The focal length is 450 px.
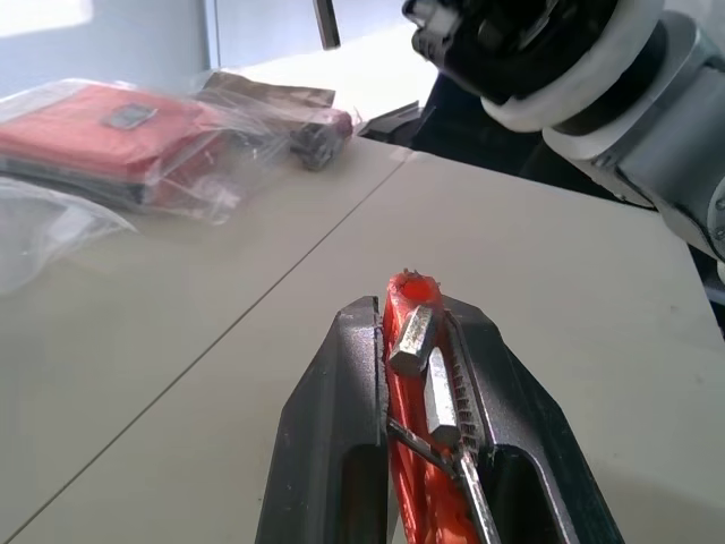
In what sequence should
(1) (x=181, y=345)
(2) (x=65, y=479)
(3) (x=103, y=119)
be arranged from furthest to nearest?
(3) (x=103, y=119), (1) (x=181, y=345), (2) (x=65, y=479)

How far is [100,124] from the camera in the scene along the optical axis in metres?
0.48

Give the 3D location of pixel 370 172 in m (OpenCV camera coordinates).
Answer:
(0.012, -0.144, 0.622)

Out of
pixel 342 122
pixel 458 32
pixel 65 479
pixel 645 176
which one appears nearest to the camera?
pixel 458 32

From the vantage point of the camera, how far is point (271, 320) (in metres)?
0.36

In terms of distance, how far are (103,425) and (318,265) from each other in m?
0.22

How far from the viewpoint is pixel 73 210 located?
36.9 centimetres

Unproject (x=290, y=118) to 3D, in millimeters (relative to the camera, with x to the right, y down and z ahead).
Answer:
(-93, -206, 585)

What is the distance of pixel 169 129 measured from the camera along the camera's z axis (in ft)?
1.62

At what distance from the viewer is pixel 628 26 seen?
130 mm

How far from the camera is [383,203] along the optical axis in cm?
54.9

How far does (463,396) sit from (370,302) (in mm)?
29

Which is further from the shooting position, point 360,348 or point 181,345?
point 181,345

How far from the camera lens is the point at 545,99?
143 millimetres

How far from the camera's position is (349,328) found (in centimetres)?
7.6

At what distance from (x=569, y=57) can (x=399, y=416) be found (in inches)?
4.86

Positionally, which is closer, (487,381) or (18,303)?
(487,381)

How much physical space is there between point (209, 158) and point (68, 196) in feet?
0.52

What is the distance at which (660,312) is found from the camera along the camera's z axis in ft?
1.44

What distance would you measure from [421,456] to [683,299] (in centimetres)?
51.6

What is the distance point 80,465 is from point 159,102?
1.443 feet

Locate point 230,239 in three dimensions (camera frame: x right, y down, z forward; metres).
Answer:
(-0.129, -0.037, 0.444)

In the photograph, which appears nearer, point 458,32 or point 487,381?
point 487,381
